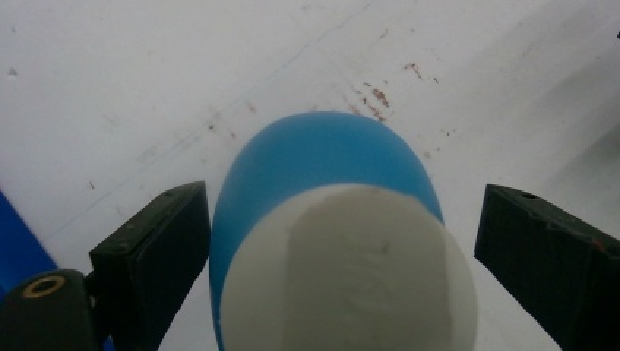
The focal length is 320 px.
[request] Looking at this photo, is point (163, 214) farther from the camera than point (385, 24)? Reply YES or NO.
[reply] NO
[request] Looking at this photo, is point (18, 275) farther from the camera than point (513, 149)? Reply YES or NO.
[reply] NO
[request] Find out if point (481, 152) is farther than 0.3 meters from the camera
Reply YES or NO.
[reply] NO
